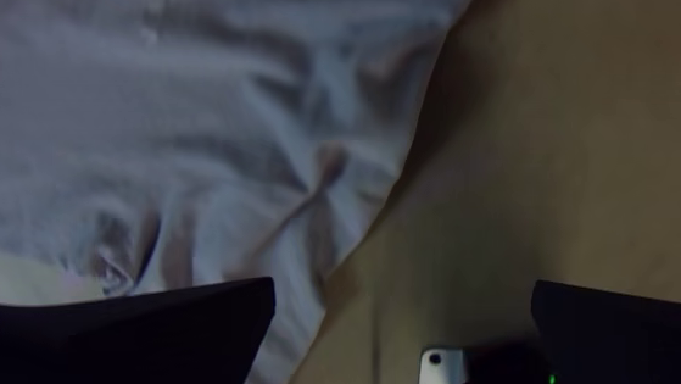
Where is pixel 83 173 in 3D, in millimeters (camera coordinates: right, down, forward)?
(-171, -11, 239)

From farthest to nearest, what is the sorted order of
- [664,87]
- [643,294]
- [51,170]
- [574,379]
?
[51,170], [643,294], [664,87], [574,379]

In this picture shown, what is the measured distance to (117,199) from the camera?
9.44 inches

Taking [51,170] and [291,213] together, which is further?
[51,170]

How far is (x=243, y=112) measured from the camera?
8.05 inches

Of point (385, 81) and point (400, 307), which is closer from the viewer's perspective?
point (385, 81)

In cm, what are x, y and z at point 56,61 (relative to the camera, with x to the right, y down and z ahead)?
(-18.6, -8.0, 21.4)

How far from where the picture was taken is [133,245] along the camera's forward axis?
23.9 centimetres

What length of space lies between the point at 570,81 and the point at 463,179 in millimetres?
73

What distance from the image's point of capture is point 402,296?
23.4cm

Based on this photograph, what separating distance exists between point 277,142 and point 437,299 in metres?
0.125

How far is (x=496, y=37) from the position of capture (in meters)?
0.174

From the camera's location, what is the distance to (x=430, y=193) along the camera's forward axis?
208 millimetres

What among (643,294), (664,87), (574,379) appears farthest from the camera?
(643,294)

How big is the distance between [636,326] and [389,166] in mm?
140

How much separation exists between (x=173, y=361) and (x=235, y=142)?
0.153 metres

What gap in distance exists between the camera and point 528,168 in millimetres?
194

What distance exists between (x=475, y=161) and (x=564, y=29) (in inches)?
3.12

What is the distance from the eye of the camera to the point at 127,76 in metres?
0.209

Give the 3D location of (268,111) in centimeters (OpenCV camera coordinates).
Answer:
(-3.5, -3.8, 19.7)

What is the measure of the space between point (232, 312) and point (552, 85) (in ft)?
0.563

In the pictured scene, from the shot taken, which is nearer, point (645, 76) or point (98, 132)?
point (645, 76)

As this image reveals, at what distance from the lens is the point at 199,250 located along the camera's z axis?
237mm
